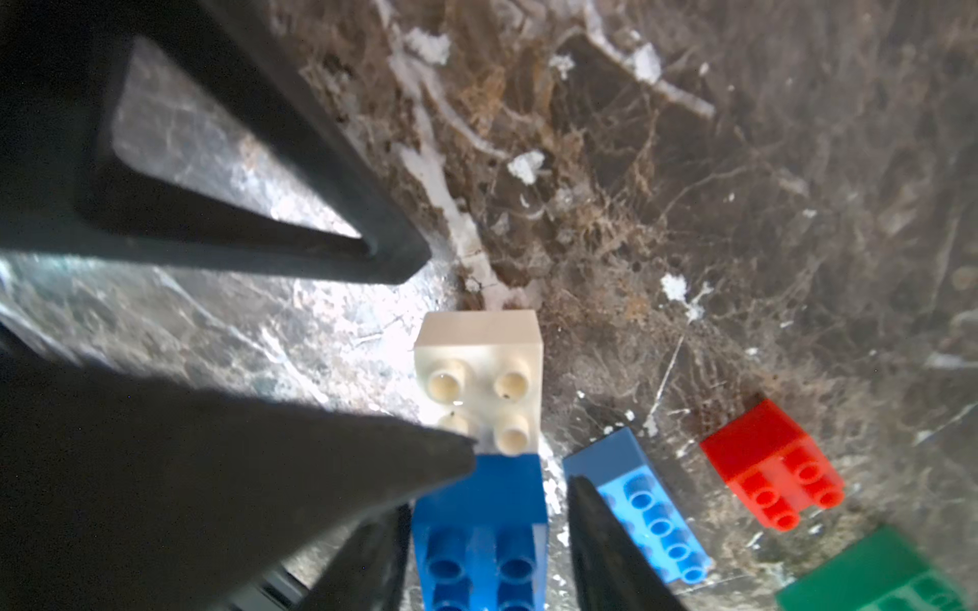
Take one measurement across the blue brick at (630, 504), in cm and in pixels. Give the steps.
Actual span ≈ 6.4 cm
Edges: (593, 444), (676, 579)
Span in the image = sqrt((676 - 593)^2 + (579 - 444)^2) = 158 px
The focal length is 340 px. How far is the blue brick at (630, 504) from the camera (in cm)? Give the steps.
Depth = focal length * actual span / span in the image = 340 * 6.4 / 158 = 13.8 cm
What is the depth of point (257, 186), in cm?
10.6
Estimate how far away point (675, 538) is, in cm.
13.3
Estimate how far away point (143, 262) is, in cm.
7.1
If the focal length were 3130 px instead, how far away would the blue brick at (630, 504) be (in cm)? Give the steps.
Depth = focal length * actual span / span in the image = 3130 * 6.4 / 158 = 126.8 cm
